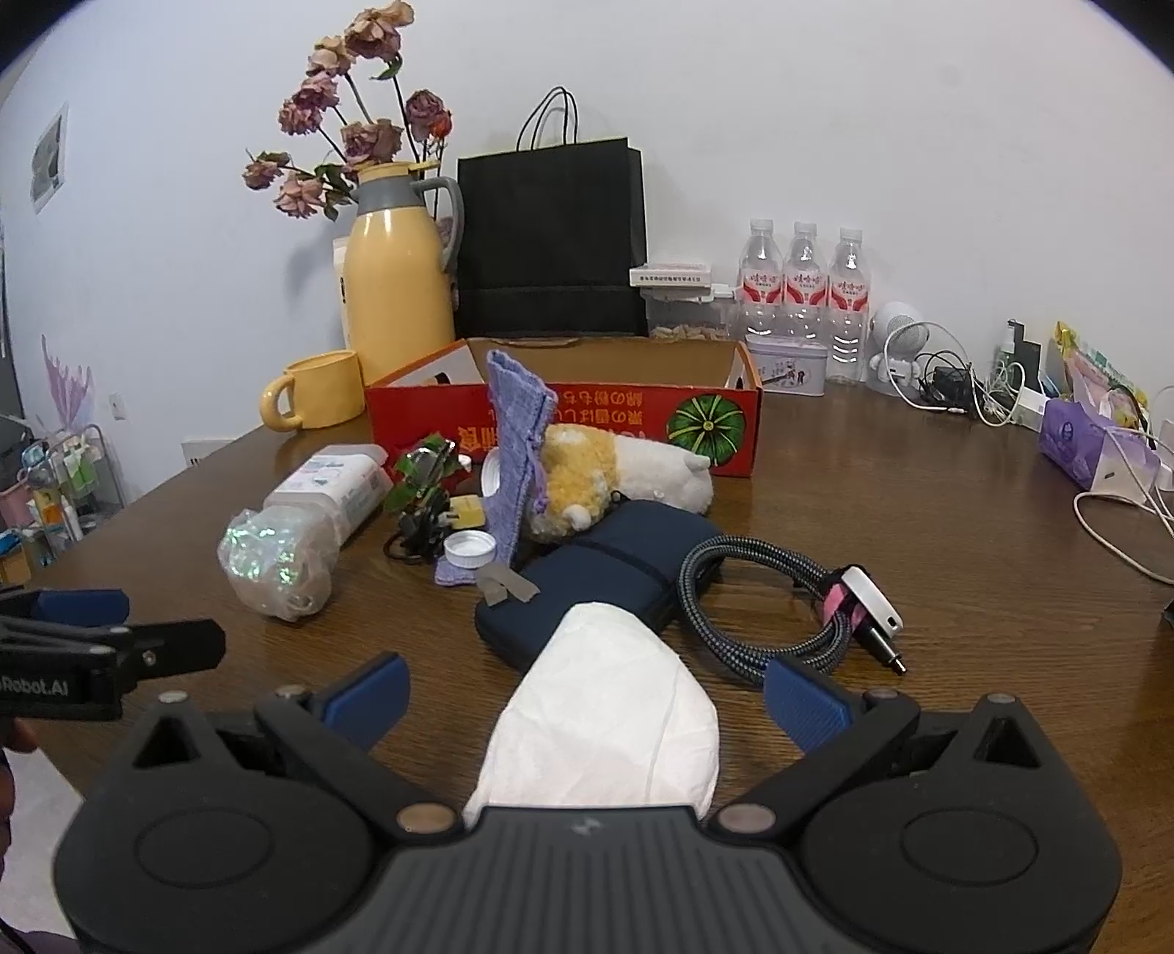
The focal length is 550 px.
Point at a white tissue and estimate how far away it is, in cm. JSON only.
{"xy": [610, 734], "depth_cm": 18.2}
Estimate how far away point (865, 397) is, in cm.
63.4
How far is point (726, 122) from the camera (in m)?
0.597
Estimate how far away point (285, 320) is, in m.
0.925
